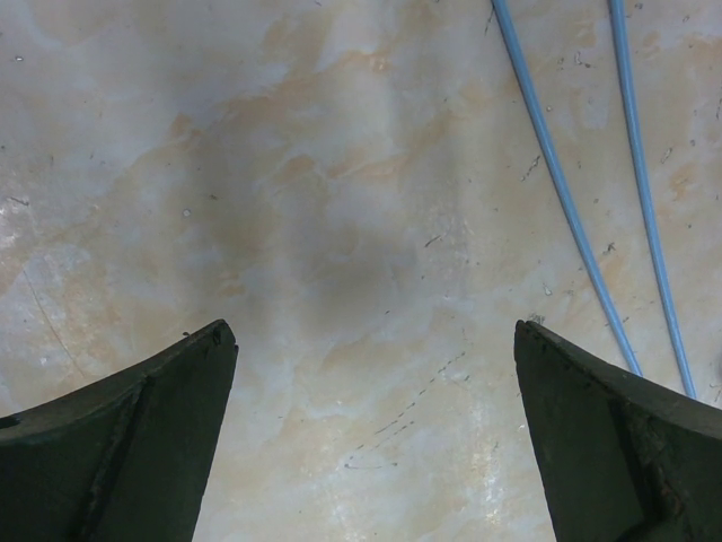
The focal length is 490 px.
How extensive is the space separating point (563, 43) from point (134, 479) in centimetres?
17.8

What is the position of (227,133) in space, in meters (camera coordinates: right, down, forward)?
(-0.040, -0.041, 0.148)

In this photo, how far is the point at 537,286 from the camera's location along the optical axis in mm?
195

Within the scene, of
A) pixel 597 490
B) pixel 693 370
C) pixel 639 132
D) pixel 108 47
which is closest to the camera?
pixel 597 490

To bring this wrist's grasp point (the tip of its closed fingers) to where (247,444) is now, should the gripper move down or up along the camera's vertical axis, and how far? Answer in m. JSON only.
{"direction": "down", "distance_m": 0.046}

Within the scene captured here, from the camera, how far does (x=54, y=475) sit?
6.7 centimetres

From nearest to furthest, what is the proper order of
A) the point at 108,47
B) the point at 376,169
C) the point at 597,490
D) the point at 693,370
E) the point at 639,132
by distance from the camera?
the point at 597,490 < the point at 108,47 < the point at 376,169 < the point at 639,132 < the point at 693,370

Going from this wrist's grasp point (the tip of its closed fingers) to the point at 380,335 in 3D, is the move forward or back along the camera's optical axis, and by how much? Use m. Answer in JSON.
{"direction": "forward", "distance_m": 0.036}

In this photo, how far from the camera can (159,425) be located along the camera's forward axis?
0.098 metres

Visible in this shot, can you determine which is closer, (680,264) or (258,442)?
(258,442)

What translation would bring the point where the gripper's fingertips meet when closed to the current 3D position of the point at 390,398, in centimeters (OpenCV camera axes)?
(0.8, 3.2, 4.6)

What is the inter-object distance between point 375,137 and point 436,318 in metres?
0.073

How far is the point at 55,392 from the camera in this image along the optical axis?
0.527 ft

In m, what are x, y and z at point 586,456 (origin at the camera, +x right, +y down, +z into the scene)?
(0.046, 0.038, 0.097)

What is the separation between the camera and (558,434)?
112 millimetres

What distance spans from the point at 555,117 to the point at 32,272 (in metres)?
0.180

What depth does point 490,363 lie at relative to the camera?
0.664 ft

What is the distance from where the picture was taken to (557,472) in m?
0.113

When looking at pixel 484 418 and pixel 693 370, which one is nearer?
pixel 484 418

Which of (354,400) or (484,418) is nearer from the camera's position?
(354,400)

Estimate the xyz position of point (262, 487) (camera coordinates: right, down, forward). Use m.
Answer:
(-0.039, 0.086, 0.194)

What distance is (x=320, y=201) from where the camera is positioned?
0.162 meters

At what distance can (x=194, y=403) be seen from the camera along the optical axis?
117 mm

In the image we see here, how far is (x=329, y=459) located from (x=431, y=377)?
53 millimetres

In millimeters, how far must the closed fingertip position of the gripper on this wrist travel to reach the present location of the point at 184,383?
59

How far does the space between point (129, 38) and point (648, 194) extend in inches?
7.61

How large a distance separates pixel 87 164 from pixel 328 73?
0.076 metres
